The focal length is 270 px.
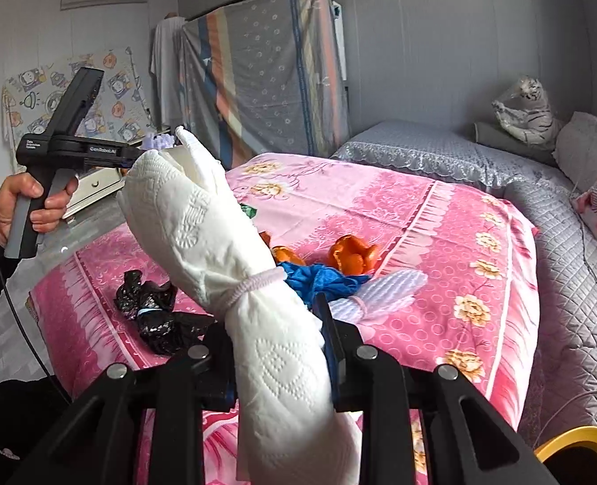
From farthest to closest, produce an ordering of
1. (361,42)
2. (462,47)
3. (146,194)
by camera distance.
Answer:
(361,42) > (462,47) > (146,194)

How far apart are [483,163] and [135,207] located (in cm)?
151.9

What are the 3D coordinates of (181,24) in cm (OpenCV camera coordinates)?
(-124.3, -238.2, 206.2)

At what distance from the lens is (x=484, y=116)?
1.636 m

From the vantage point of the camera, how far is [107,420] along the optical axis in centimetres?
4.4

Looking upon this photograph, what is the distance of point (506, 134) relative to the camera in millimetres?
1412

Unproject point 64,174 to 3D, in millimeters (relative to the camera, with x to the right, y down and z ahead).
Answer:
(-244, -69, 201)

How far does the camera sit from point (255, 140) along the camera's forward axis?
2.224m

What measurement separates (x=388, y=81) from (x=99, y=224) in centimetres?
270.0

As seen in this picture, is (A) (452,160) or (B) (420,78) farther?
(B) (420,78)

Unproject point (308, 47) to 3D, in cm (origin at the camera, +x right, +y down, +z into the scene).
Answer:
(9.2, -138.5, 159.0)

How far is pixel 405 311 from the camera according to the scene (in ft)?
0.931

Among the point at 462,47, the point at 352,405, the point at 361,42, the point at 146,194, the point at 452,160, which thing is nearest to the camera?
the point at 352,405

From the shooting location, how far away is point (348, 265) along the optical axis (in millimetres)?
333

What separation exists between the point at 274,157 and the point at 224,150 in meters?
1.879

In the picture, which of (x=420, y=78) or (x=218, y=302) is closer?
(x=218, y=302)

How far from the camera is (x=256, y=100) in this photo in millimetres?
2022

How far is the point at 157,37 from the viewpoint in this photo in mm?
2097

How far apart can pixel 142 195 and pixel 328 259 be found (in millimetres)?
274

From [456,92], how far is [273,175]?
1.963 m

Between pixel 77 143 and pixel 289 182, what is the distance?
472 mm

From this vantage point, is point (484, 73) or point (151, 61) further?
point (151, 61)

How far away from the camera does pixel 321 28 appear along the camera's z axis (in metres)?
1.469
